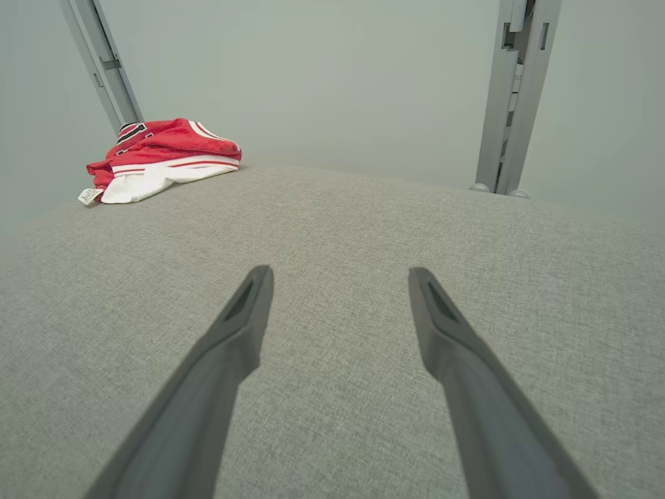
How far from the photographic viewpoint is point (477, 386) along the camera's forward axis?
69 mm

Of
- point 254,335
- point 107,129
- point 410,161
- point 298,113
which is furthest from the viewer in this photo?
point 107,129

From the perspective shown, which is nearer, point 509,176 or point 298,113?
point 509,176

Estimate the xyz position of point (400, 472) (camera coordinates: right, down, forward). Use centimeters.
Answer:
(3.1, 10.1, 15.3)

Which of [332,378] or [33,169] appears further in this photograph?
[33,169]

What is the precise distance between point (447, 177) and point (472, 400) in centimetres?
66.3

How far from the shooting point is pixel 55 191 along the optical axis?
907 mm

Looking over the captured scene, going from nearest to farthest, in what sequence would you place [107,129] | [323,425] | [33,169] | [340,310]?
[323,425] < [340,310] < [33,169] < [107,129]

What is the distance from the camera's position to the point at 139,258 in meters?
0.314

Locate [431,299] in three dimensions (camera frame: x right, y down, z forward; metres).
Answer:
(0.026, 0.013, 0.092)

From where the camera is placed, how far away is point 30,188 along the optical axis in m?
0.856

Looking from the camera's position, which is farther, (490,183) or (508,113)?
(490,183)

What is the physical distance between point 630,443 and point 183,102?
1.060 m

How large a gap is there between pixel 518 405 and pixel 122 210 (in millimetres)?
460

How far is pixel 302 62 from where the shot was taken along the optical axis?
68.9cm

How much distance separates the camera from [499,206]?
0.339m

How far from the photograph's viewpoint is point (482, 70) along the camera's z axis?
0.550 m

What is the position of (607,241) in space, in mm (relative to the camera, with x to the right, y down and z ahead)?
(223, -6, 274)

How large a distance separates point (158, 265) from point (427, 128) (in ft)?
1.762

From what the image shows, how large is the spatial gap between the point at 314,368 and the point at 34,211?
1048 mm

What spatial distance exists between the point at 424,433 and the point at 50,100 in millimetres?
1132

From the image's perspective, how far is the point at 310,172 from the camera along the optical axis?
46.1 cm

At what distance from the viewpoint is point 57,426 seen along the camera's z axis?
195 mm
